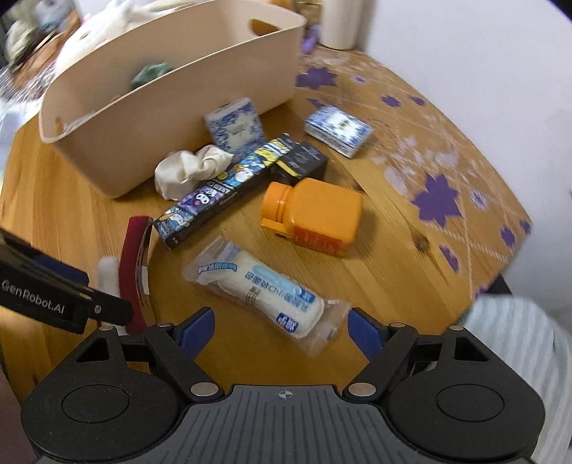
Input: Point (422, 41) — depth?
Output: 273 millimetres
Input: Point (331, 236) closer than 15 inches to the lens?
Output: yes
